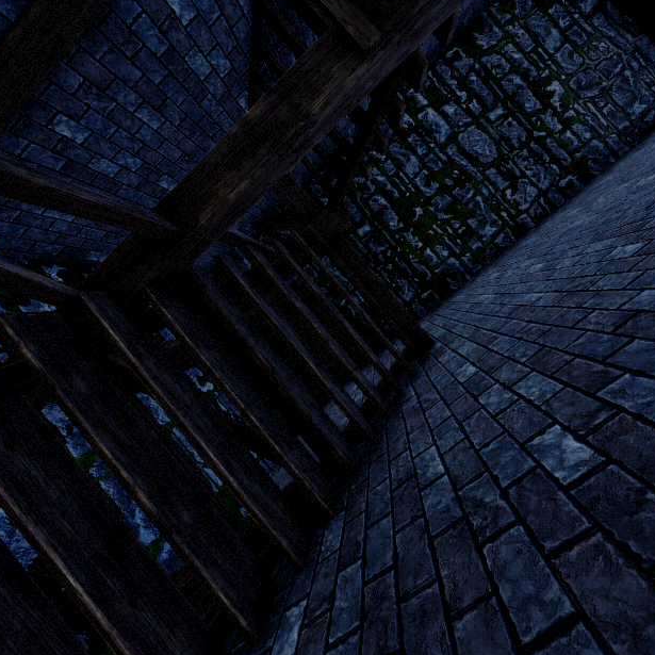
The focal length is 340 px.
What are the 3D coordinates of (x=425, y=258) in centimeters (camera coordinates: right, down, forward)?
(213, -150, 736)

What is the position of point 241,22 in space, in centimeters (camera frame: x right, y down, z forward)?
(-88, -313, 347)

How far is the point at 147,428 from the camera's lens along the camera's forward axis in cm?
209

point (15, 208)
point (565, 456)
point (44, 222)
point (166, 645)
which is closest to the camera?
point (565, 456)

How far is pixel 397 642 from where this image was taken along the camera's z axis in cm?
118

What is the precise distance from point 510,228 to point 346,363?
5.79 meters

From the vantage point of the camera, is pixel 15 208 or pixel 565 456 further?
pixel 15 208

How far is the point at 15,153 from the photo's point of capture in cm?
303

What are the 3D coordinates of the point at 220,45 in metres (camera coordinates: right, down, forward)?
(-1.11, -2.94, 3.52)

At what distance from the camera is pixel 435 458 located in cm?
203

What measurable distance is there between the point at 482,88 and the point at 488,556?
8490 millimetres

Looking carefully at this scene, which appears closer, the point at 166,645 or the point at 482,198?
the point at 166,645

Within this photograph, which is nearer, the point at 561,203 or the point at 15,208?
the point at 15,208

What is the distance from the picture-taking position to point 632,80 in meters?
6.53

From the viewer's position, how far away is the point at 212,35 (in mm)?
3370

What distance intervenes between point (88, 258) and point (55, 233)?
0.78m

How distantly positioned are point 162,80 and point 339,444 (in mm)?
3891

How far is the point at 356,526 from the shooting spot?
6.62 ft

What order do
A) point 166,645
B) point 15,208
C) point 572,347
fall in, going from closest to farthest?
point 166,645
point 572,347
point 15,208

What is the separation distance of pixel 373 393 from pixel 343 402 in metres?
0.45

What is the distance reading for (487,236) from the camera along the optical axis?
23.5 ft

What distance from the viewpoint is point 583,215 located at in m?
4.62

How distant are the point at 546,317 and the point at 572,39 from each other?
7.57m
